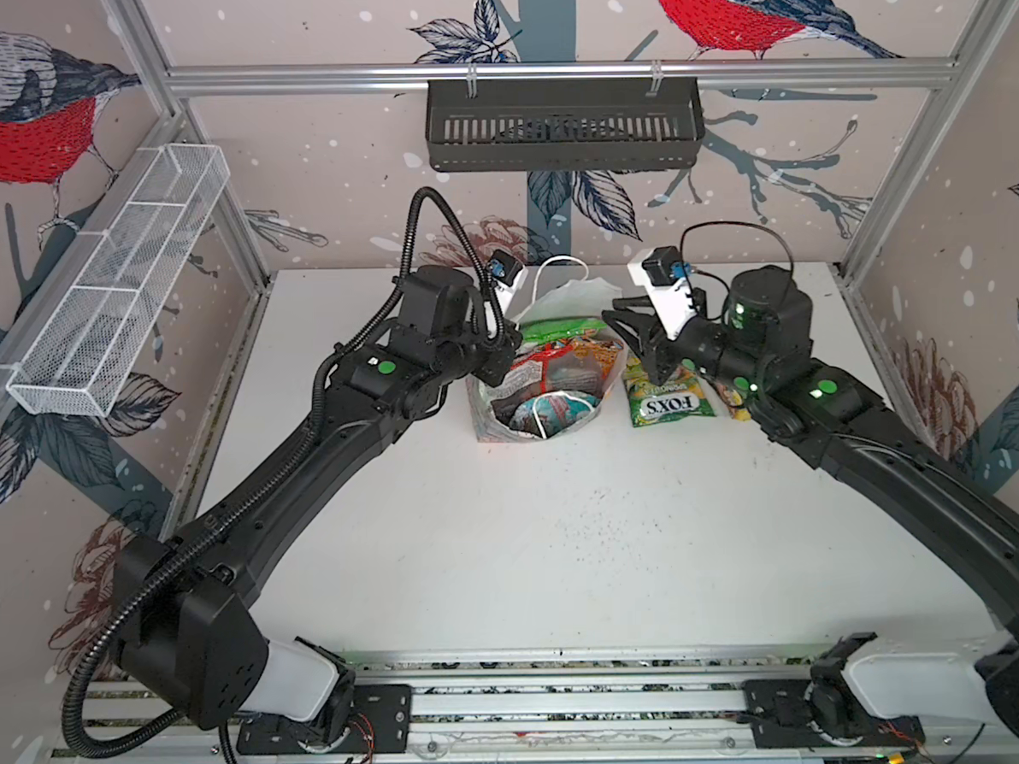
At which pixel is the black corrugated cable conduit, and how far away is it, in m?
(396, 289), 0.600 m
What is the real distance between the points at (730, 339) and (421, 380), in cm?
29.4
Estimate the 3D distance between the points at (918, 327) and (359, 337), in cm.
96.1
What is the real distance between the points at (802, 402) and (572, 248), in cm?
74.6
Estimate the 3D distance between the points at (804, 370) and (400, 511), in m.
0.612
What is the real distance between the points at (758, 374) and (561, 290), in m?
0.303
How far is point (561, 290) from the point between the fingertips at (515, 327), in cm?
8.0
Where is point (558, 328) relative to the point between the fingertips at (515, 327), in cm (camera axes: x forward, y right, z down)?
5.7, 5.9, 0.1
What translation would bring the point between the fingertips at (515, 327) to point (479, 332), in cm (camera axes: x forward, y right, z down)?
-10.9, -3.8, 0.5
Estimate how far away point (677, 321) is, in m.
0.643
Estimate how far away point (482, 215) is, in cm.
118.6
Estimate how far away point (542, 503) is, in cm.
93.3
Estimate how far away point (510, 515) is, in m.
0.918
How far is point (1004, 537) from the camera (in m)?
0.440
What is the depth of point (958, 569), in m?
0.463
